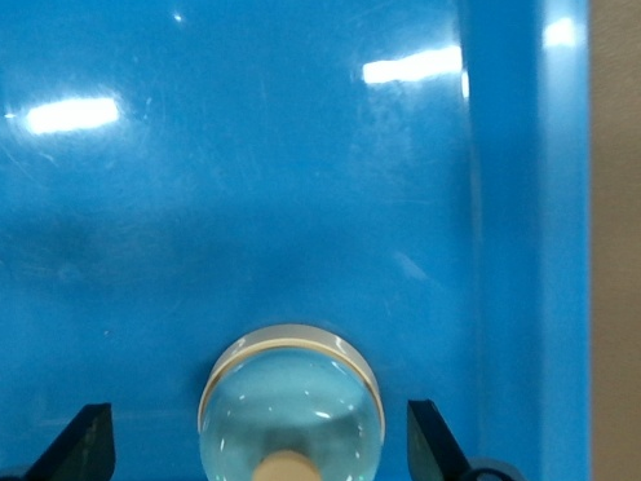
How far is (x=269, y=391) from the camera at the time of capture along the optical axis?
0.150 m

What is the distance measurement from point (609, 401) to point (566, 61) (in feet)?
0.405

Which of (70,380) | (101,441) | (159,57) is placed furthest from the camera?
(70,380)

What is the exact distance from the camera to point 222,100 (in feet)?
0.531

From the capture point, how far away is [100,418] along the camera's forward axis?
13.8 centimetres

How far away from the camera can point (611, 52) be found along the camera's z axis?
0.537 ft

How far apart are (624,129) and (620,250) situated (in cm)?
4.0

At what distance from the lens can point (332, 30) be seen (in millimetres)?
158

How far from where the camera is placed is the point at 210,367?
0.591ft

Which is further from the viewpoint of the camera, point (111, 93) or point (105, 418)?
point (111, 93)

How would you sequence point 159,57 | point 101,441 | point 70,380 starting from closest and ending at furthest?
point 101,441, point 159,57, point 70,380

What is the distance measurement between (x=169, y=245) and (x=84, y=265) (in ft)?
0.105

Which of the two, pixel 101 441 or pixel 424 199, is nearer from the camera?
pixel 101 441

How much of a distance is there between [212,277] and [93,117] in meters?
0.067

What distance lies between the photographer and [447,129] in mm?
164

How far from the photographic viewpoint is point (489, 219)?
163 millimetres

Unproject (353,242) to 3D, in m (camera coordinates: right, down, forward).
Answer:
(0.011, 0.001, 0.171)

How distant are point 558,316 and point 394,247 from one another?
0.175 ft

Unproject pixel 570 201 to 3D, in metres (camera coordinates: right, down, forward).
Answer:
(0.069, -0.011, 0.141)

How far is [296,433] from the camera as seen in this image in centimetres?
14.6

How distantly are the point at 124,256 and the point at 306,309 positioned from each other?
0.066 m

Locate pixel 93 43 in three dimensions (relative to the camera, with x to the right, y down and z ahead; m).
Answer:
(-0.075, -0.065, 0.158)
